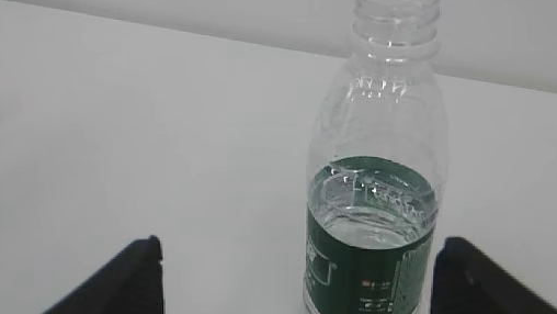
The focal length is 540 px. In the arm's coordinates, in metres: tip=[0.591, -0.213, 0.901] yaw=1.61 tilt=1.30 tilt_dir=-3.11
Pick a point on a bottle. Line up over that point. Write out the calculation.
Bottle: at (379, 230)
Going straight down, the gripper lands: below the image
Gap right in the image ≈ 0.038 m
Gap up in the image ≈ 0.066 m
Image right, in the arm's axes = (cos(yaw), sin(yaw)) = (cos(1.61), sin(1.61)) = (-0.039, 0.999)
Image up, in the arm's axes = (-sin(yaw), cos(yaw)) = (-0.999, -0.039)
Move = gap right × image right + gap up × image up = 0.038 × (-0.039, 0.999) + 0.066 × (-0.999, -0.039) = (-0.067, 0.035) m
New position = tip + move = (0.591, -0.213) + (-0.067, 0.035) = (0.524, -0.178) m
Length of the move = √((-0.067)² + 0.035²) = 0.076 m
Lined up to begin with (within 0.02 m)? 0.076 ≥ 0.02, so no
